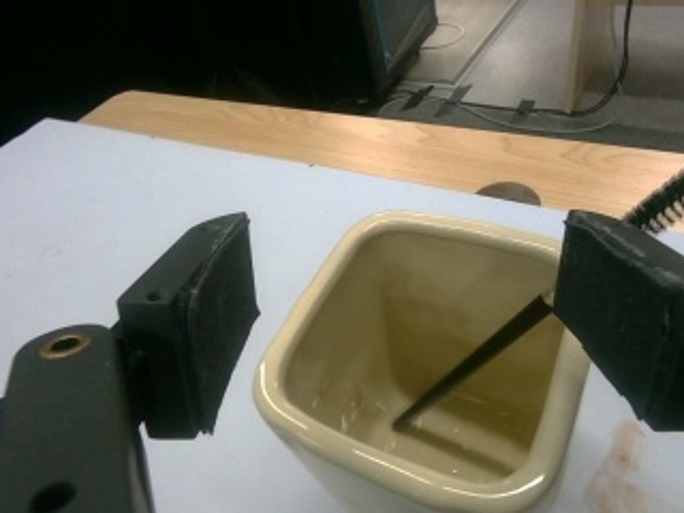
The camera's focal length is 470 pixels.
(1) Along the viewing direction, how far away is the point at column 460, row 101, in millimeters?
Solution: 1667 mm
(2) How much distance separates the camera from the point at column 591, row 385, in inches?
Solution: 8.1 in
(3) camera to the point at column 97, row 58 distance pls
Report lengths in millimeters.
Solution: 1130 mm
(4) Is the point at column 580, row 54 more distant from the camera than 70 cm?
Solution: Yep
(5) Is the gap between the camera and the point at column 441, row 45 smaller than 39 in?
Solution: Nope
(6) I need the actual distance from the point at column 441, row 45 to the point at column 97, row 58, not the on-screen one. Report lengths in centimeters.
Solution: 139.9 cm
